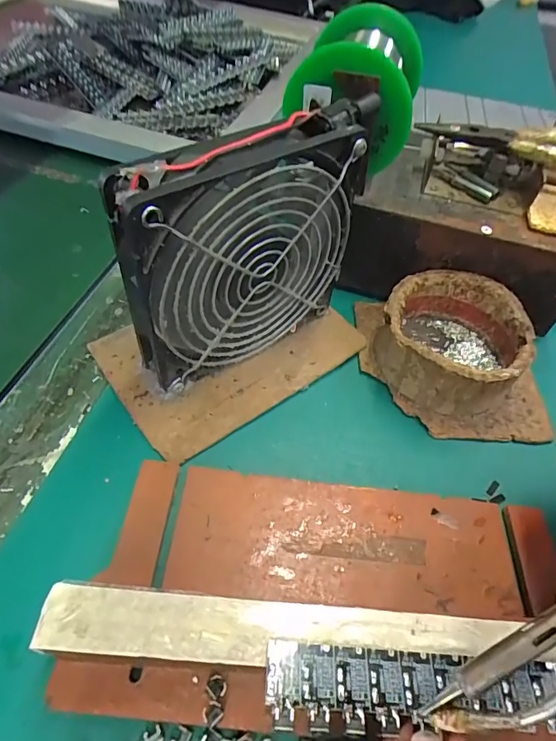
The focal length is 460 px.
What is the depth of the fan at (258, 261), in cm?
23.1
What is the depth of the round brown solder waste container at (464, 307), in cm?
27.5
